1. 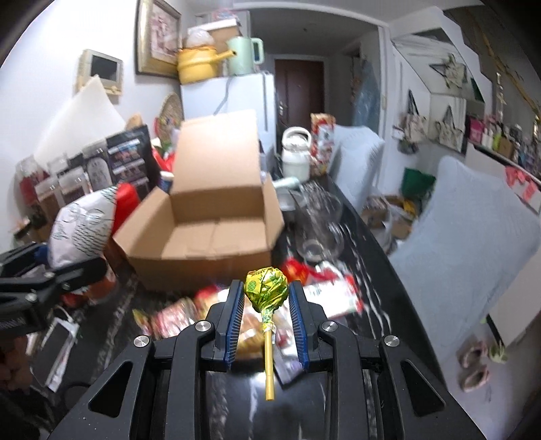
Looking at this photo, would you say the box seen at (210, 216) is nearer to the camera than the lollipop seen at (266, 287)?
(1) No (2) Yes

(1)

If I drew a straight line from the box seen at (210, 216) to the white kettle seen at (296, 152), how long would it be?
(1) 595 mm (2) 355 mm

(2)

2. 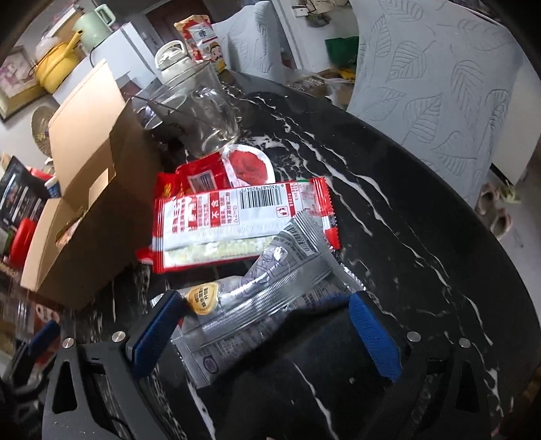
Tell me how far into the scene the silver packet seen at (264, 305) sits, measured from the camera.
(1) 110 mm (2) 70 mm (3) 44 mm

(1)

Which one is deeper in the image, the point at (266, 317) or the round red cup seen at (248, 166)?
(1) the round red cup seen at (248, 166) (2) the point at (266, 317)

(1)

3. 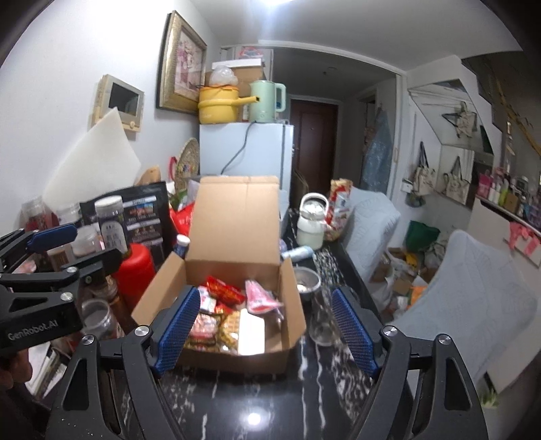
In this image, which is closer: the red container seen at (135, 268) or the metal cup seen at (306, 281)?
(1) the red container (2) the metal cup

(1)

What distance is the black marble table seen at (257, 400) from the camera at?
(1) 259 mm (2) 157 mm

(1)

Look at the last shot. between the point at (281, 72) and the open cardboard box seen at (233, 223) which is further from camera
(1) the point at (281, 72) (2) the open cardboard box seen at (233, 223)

(1)

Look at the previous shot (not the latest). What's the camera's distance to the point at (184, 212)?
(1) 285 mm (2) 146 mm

(2)

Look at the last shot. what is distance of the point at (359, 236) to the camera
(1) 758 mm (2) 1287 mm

(1)

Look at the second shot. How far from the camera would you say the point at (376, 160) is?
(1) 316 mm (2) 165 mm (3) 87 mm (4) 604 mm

(2)

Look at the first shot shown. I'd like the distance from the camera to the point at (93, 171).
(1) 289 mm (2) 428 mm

(1)

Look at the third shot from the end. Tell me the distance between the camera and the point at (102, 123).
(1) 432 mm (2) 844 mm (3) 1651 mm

(1)

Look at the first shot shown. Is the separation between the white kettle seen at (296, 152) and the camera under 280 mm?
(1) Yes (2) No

(2)

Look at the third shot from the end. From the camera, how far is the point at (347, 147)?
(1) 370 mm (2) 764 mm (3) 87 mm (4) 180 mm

(2)

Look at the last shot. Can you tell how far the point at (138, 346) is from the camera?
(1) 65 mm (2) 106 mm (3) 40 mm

(1)

